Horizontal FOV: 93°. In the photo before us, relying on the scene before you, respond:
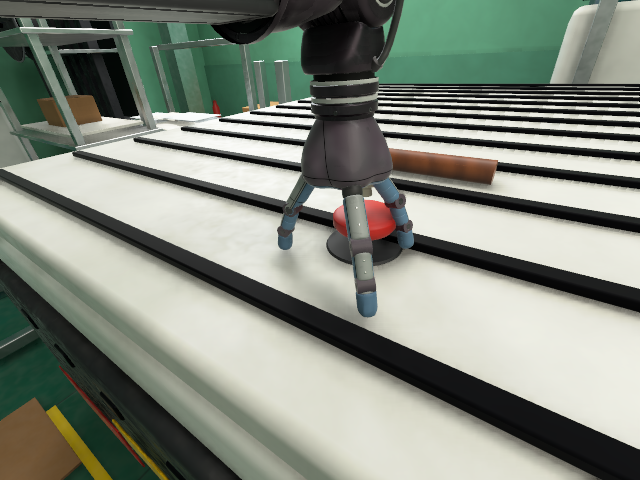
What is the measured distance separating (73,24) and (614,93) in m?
4.515

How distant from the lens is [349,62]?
22.3 cm

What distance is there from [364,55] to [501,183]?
17.51 inches

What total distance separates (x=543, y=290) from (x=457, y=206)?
20.2cm

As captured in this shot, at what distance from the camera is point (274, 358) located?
0.257m

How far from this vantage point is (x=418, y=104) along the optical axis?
1.291 metres

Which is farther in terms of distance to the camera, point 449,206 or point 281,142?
point 281,142

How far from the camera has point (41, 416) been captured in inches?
43.04

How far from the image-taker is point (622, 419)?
202 millimetres

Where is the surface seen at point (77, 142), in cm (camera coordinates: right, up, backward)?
(-112.3, 45.2, -140.2)

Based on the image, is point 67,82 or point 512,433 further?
point 67,82

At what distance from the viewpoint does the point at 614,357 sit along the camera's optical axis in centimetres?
24.2

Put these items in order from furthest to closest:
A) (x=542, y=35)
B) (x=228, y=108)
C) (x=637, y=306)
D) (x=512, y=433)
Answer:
(x=228, y=108) → (x=542, y=35) → (x=637, y=306) → (x=512, y=433)

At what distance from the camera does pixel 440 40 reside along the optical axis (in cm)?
341.2

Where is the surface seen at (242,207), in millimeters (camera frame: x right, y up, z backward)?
(-133, 56, -519)

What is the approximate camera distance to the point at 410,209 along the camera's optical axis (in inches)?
18.98

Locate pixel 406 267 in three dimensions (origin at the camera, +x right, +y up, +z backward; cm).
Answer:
(10.1, -3.2, -35.5)

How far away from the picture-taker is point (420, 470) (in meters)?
0.183

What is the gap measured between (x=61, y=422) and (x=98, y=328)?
1082mm

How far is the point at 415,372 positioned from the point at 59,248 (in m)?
0.495

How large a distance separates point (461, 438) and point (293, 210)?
251 millimetres

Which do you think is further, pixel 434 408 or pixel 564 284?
pixel 564 284

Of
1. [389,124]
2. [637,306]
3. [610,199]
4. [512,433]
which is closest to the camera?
[512,433]
